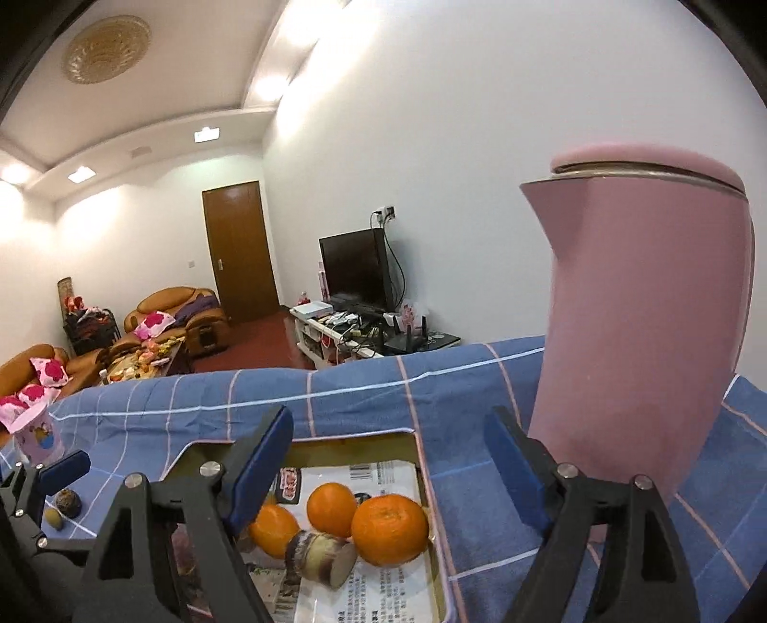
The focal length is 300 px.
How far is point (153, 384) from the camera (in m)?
0.28
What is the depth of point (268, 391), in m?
0.27
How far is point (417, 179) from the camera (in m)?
1.28
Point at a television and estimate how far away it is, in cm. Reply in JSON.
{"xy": [355, 260], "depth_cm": 166.9}
